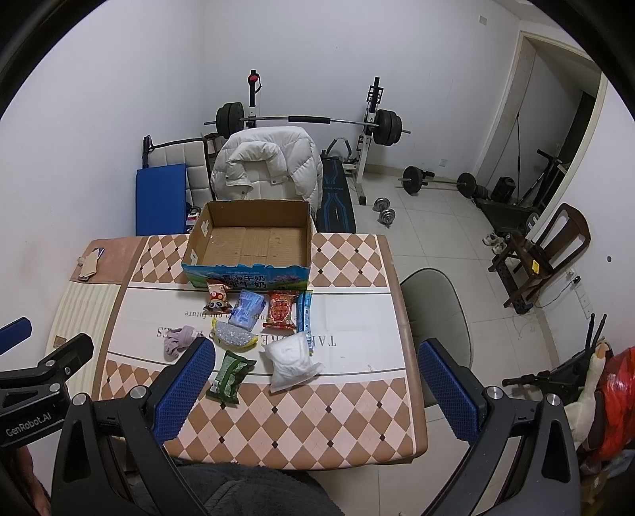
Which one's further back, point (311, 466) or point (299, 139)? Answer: point (299, 139)
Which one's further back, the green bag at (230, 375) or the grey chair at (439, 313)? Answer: grey chair
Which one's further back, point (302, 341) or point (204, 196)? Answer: point (204, 196)
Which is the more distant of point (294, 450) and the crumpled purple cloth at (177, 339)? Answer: crumpled purple cloth at (177, 339)
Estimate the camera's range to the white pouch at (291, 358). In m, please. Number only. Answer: 0.487
